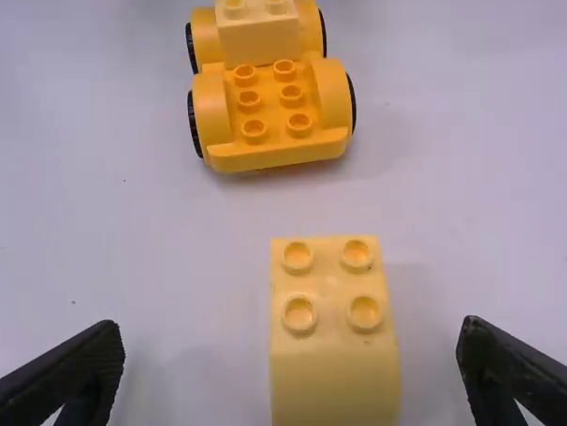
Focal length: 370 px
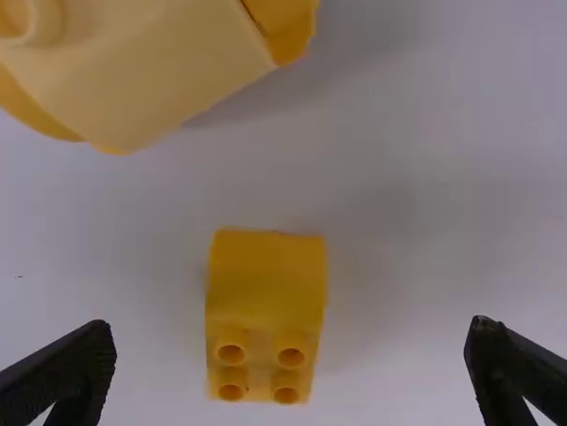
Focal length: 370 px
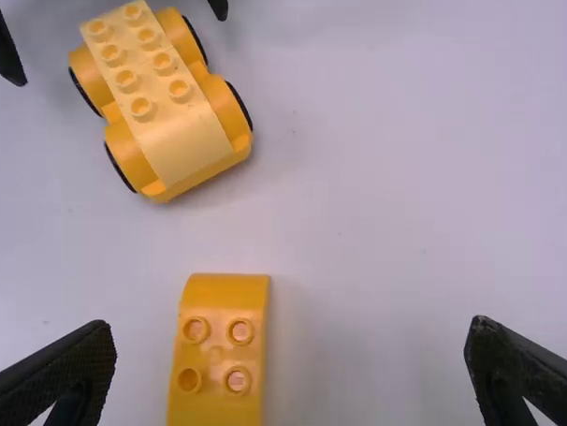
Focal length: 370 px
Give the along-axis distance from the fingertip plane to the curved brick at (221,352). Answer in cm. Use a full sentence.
The along-axis distance from the fingertips to the curved brick at (221,352) works out to 2.0 cm.
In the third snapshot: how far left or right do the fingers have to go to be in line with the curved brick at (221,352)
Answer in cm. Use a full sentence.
Lining my fingers up with the curved brick at (221,352) takes a sideways move of 2.3 cm left.
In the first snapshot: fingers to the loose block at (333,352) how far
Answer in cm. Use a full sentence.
The straight-line distance between the gripper tips and the loose block at (333,352) is 1.4 cm.
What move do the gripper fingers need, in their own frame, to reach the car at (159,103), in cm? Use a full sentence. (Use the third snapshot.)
The move that takes the tool tip to the car at (159,103), in its own frame, is 5.1 cm left, 4.6 cm up and 7.7 cm forward.
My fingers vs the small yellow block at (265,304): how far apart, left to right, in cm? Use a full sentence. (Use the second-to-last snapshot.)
Lining my fingers up with the small yellow block at (265,304) takes a sideways move of 0.6 cm left.
